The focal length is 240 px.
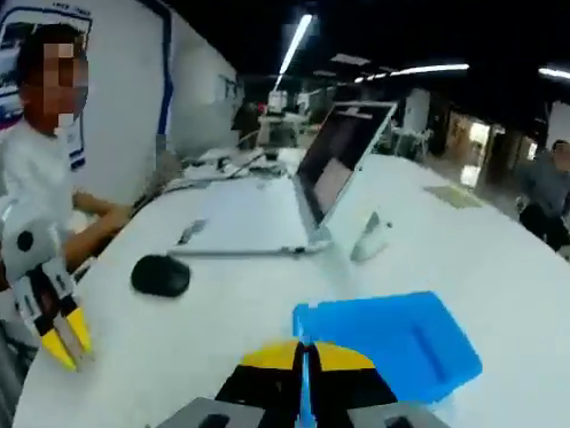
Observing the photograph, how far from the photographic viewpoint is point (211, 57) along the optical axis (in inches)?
169.74

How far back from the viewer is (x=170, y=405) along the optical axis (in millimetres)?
154

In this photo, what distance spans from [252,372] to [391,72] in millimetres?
5323

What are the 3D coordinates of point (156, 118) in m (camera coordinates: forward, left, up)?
(2.718, 1.721, 1.273)

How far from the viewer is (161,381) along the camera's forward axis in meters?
0.176

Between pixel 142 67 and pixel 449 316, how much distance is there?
322.4cm

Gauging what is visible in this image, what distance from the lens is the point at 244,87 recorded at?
211.11 inches

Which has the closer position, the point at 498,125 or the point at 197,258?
the point at 197,258

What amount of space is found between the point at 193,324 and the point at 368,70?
545.2cm

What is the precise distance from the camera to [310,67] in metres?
4.782

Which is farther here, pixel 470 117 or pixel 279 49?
pixel 279 49

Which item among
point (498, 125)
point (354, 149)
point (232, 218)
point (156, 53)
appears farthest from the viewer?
point (498, 125)

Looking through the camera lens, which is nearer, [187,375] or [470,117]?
[187,375]

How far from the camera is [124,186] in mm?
2163

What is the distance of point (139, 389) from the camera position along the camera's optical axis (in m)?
0.161

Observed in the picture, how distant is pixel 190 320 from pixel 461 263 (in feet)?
1.547

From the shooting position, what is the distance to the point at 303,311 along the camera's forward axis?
0.216 meters

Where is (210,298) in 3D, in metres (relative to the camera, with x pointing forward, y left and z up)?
(0.295, 0.100, -0.110)

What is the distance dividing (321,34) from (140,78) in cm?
317.1

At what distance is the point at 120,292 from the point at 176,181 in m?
0.497

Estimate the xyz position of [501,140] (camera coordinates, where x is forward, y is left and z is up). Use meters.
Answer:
(2.598, -3.445, 1.276)

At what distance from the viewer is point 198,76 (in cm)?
388.6

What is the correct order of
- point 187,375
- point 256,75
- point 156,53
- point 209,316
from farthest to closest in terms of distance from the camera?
point 256,75, point 156,53, point 209,316, point 187,375
